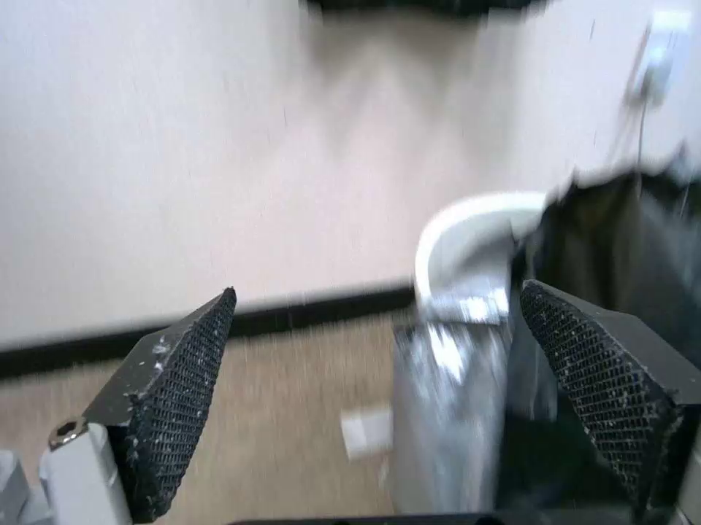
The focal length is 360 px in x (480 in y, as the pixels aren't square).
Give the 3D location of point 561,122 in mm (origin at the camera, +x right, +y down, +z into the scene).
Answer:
(364, -188, 609)

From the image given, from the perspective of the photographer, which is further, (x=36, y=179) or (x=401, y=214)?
(x=401, y=214)

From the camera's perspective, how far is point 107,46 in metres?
0.42

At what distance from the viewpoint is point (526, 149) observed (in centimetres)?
61.6

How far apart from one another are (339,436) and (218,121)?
372 millimetres

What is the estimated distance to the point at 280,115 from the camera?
502 millimetres

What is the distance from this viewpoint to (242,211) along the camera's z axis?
1.780 feet

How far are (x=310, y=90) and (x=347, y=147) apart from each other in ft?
0.28

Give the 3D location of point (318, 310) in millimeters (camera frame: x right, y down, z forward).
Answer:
(-57, 60, 638)

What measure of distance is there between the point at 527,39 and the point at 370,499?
0.55 m

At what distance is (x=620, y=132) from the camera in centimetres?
64.1

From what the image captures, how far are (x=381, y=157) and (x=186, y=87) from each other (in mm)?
286

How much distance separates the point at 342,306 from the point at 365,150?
0.707 ft

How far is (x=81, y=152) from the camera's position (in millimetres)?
457

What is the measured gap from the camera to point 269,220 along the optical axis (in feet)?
1.83

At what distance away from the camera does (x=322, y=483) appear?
46.0cm

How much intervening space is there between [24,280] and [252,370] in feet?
1.09

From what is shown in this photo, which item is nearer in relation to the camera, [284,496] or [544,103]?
[284,496]

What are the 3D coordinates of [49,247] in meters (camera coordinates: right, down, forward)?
(-0.421, -0.020, 0.489)

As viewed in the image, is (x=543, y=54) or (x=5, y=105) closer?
(x=5, y=105)

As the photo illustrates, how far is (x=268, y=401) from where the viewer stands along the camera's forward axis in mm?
546
